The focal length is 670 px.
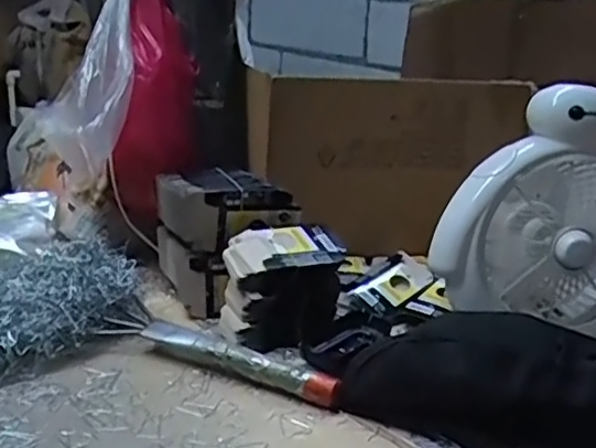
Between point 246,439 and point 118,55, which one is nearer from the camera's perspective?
point 246,439

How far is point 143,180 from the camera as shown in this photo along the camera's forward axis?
2.710 feet

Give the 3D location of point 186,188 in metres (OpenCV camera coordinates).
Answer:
(-0.125, -0.040, 0.748)

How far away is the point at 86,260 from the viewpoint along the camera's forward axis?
0.70 metres

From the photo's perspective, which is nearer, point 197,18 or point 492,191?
point 492,191

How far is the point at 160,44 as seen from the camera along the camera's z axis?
77.9 cm

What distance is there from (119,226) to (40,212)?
0.12 m

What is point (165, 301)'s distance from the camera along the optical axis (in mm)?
791

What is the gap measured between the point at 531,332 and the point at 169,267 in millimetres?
428

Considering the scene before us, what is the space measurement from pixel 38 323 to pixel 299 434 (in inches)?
10.74

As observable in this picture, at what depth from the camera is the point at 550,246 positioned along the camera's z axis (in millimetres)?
714

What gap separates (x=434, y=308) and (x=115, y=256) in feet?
1.17

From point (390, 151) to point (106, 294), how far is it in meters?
0.42

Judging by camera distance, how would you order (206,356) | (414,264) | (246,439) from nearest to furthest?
(246,439), (206,356), (414,264)

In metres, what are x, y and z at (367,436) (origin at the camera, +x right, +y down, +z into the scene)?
(0.059, 0.182, 0.570)

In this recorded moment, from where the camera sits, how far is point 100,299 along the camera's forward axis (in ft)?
2.23

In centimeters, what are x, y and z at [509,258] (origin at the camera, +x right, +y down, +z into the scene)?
(23.0, 3.8, 73.9)

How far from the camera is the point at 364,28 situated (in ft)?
7.50

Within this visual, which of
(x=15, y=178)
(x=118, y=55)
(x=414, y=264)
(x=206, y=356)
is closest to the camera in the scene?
(x=206, y=356)

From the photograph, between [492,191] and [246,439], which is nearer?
[246,439]

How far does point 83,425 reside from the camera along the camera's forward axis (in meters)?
0.57

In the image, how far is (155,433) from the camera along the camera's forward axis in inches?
22.29

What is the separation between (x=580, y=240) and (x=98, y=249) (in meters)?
0.50
